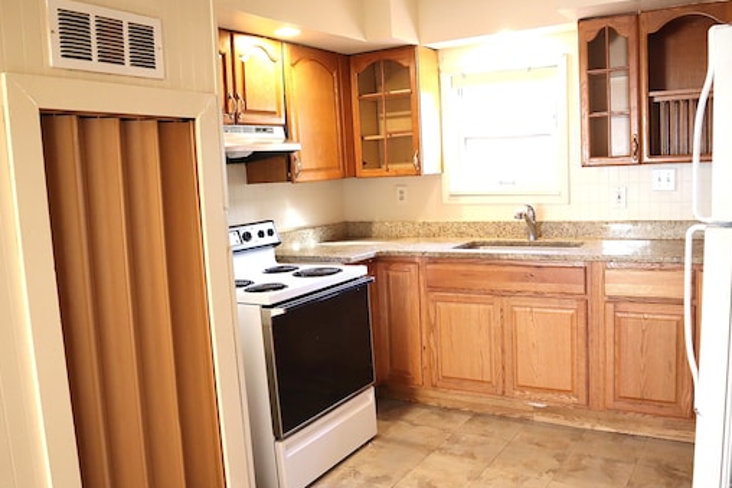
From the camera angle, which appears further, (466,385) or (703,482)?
(466,385)

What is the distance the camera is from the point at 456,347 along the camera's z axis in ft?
12.3

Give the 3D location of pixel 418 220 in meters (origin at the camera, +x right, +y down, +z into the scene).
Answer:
(0.36, -0.16, 4.50)

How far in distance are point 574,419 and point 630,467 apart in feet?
1.76

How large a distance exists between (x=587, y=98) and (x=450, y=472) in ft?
6.83

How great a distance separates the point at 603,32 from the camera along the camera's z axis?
138 inches

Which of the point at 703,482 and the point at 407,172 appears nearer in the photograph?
the point at 703,482

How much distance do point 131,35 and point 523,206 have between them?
2644mm

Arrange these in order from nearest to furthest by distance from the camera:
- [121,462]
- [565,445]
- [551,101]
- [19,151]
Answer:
[19,151]
[121,462]
[565,445]
[551,101]

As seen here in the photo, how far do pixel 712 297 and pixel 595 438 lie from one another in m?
1.60

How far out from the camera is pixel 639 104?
3.42 meters

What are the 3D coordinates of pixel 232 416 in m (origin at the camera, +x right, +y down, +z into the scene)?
(-0.51, 0.66, 2.56)

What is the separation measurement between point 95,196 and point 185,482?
1.10m

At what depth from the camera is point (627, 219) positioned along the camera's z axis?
150 inches

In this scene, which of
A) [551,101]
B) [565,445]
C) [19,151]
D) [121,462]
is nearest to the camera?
[19,151]

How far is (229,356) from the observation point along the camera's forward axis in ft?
8.35

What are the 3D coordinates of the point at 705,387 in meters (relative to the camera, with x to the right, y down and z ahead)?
(1.05, 0.45, 2.01)

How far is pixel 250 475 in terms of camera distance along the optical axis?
2.63 meters

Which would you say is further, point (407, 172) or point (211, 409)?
point (407, 172)

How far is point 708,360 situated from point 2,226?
2080 millimetres

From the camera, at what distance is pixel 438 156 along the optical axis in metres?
4.27

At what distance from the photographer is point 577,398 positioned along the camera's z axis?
3429 mm

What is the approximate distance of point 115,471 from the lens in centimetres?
222
